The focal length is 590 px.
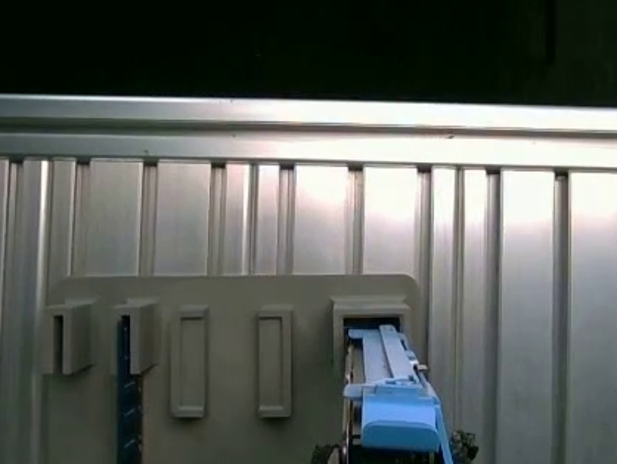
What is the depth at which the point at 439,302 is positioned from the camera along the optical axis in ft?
1.074

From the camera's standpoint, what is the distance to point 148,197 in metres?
0.340

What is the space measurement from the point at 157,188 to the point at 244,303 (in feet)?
0.272

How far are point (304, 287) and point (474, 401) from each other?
115 mm

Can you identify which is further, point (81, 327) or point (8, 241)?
point (8, 241)

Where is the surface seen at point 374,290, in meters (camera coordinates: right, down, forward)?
(0.037, 0.032, 0.324)

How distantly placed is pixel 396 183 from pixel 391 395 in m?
0.194

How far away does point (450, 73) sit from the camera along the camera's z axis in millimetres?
1064

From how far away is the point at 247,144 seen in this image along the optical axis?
33.6 cm

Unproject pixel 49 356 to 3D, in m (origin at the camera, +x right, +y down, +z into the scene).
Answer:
(-0.133, 0.064, 0.311)

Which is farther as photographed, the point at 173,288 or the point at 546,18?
the point at 546,18

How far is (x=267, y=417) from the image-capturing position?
323mm

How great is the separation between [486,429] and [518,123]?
0.174 m

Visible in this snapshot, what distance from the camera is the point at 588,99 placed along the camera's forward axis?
1040 millimetres

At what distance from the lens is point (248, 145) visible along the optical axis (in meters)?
0.336

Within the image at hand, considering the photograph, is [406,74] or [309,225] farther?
[406,74]

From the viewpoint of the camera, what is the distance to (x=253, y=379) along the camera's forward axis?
12.76 inches

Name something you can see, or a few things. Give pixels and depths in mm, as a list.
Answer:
- blue strip [127,417]: 312 mm
